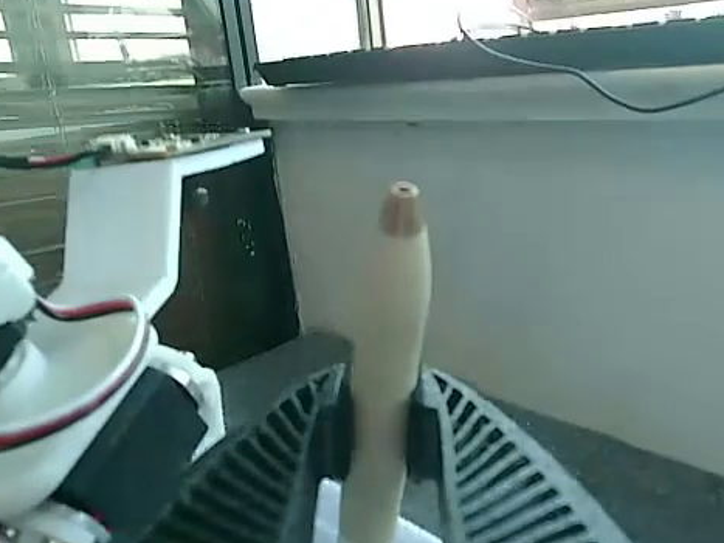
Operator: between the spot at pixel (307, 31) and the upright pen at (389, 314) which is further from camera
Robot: spot at pixel (307, 31)
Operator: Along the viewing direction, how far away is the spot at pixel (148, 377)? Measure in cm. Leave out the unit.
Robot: 16.0
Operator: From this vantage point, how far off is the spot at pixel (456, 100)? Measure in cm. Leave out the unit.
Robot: 49.5
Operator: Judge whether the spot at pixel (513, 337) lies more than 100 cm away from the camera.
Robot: no
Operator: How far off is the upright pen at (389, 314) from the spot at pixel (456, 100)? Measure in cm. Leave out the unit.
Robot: 41.5
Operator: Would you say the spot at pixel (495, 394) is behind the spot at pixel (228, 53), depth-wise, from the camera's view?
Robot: no
